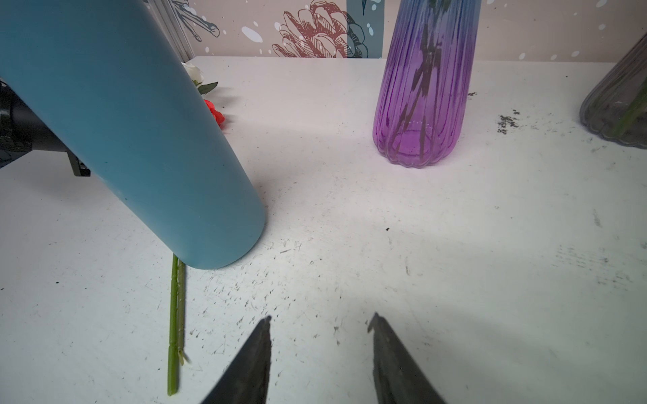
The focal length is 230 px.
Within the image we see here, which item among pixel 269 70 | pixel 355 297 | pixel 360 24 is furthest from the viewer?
pixel 269 70

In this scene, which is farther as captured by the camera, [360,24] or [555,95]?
[360,24]

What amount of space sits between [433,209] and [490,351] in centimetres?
12.6

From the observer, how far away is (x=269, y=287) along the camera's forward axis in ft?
0.708

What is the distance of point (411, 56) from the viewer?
0.218 metres

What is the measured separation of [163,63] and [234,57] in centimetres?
65.9

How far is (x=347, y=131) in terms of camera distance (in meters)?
0.363

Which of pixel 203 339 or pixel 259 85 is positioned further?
pixel 259 85

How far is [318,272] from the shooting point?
219 mm

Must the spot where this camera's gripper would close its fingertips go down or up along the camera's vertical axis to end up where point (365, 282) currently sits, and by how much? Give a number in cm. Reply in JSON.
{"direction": "down", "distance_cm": 2.2}

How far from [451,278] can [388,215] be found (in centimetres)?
8.1

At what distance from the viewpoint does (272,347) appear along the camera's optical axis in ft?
0.602

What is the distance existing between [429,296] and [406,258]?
0.036m

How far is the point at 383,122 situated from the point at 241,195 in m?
0.182

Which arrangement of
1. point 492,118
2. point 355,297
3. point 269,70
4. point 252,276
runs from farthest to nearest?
point 269,70 → point 492,118 → point 252,276 → point 355,297

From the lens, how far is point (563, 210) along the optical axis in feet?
0.752

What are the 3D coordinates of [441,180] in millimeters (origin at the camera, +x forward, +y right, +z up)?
(273, 143, 20)

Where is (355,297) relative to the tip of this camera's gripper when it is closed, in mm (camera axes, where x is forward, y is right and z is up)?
(106, 30, -32)

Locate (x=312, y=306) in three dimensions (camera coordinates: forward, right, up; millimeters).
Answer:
(200, -9, -89)

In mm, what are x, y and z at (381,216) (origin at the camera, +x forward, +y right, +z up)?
(252, 65, -19)

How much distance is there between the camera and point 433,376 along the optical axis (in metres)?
0.160

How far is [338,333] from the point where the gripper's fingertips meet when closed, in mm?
105

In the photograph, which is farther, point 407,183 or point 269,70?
point 269,70

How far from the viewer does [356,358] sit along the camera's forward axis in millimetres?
172

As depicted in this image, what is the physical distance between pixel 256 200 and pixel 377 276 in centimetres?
14.1

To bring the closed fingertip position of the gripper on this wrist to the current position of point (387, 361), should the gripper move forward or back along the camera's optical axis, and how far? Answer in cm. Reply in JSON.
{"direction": "back", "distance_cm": 2.2}

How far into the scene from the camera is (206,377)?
177mm
